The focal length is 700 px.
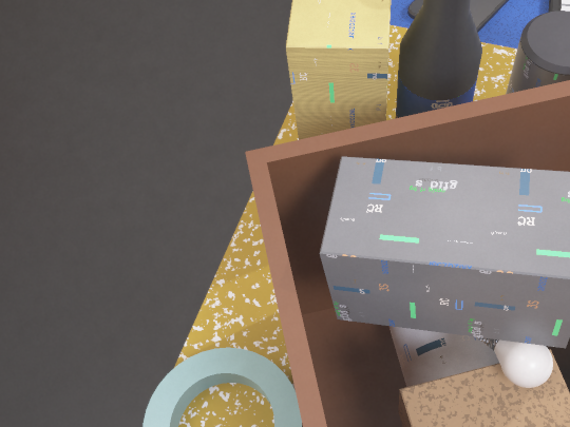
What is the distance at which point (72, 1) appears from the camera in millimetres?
2179

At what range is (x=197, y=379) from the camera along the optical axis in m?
0.52

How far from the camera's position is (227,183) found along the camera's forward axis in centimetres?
177.7

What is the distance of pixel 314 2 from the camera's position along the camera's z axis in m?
0.45

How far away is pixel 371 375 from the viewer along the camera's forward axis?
533 millimetres

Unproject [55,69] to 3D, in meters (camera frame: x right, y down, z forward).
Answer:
(-0.665, -0.419, 2.040)

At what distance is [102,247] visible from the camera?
1.72 metres

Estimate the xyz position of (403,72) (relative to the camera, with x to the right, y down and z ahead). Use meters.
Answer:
(0.088, -0.105, 0.519)

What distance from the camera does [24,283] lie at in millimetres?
1691

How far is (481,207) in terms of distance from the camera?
33.5cm

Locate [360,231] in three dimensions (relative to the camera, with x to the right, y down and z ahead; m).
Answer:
(0.037, 0.009, 0.340)

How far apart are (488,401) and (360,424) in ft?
0.50

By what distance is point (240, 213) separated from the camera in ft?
5.67
